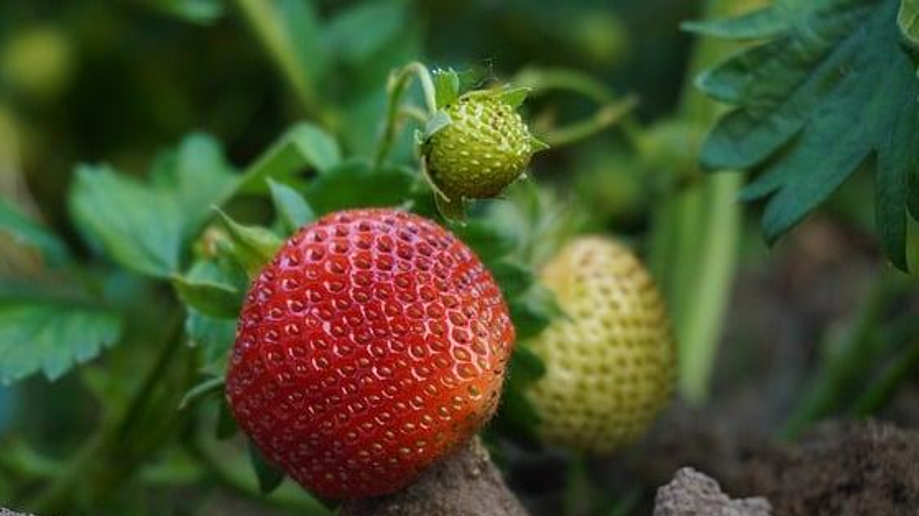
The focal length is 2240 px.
For a two-finger grasp, how wide is the unripe green strawberry at (602,349)? -> 2.1 centimetres
Edge to edge, how wide is the ripe red strawberry at (369,350)? -> 3.4 centimetres
real length of the unripe green strawberry at (602,349)? -> 3.1 centimetres
